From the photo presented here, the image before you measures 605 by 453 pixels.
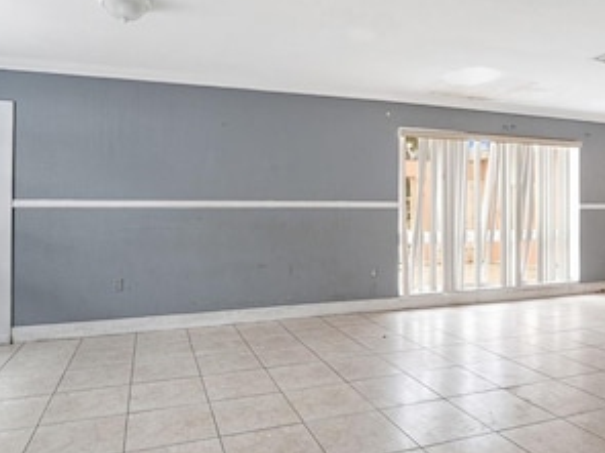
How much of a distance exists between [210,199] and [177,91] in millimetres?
1186

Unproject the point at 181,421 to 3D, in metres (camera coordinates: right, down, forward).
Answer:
(-0.72, 1.16, 2.91)

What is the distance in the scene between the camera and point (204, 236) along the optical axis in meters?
5.04

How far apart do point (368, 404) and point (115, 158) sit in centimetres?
339

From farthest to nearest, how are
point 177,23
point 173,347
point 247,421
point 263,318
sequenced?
point 263,318
point 173,347
point 177,23
point 247,421

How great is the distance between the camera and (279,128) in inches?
208

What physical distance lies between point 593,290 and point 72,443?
715cm

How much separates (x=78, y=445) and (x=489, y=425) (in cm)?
231

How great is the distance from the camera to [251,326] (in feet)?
16.6

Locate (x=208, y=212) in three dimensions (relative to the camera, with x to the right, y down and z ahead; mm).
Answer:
(-996, -165, 5056)

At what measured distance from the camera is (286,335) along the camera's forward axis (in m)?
4.73

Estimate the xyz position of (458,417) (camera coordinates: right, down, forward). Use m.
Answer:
(0.96, 1.16, 2.89)

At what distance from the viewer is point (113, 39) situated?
391cm

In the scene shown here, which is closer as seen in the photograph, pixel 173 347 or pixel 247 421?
pixel 247 421

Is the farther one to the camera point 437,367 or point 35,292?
point 35,292

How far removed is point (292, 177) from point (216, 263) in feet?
4.21

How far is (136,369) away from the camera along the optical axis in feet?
12.4

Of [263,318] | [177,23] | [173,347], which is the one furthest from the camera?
[263,318]

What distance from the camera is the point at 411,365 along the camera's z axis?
3.82 m

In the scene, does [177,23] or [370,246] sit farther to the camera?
[370,246]

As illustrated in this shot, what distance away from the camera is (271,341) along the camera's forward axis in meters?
4.52

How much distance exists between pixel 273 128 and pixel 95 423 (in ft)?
11.2

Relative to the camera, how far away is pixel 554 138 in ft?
21.9
